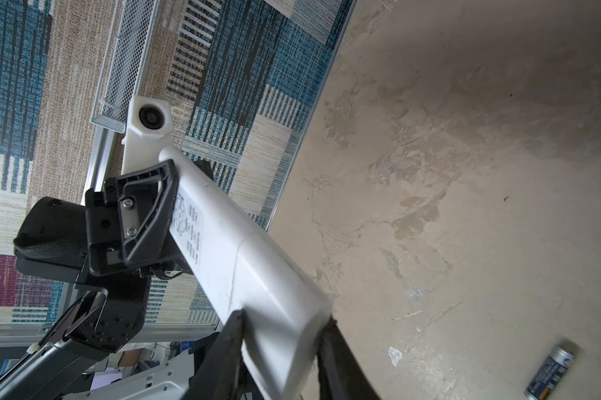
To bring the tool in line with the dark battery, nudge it right.
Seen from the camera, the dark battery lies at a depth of 6.2 inches.
